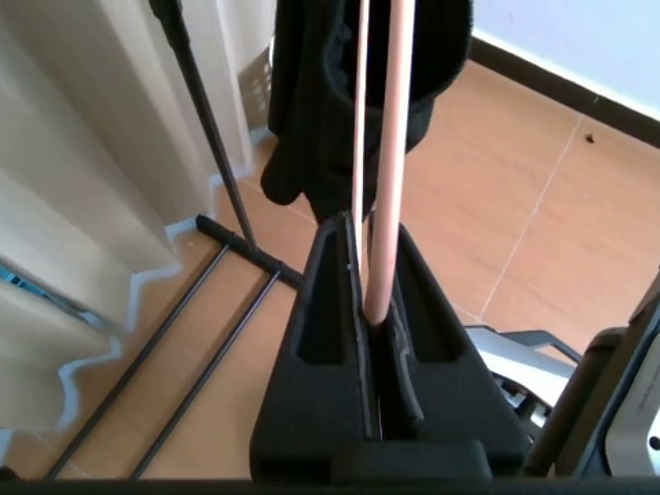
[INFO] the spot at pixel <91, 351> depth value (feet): 3.6
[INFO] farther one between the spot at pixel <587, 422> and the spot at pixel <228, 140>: spot at pixel <228, 140>
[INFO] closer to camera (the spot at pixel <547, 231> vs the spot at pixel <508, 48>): spot at pixel <547, 231>
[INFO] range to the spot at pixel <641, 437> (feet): 0.9
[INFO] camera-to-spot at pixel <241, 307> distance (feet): 4.0
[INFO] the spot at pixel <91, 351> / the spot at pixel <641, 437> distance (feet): 3.8
